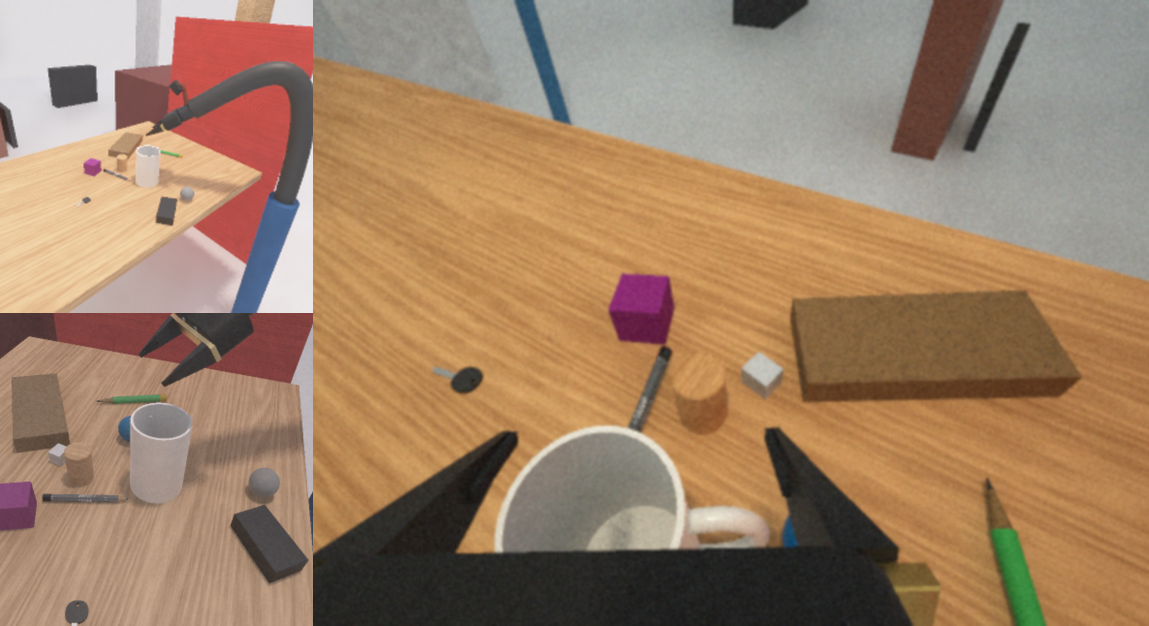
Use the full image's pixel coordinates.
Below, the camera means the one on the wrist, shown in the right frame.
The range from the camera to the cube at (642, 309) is 34 centimetres.
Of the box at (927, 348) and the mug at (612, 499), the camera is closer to the mug.
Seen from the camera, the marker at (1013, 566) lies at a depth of 25 centimetres.
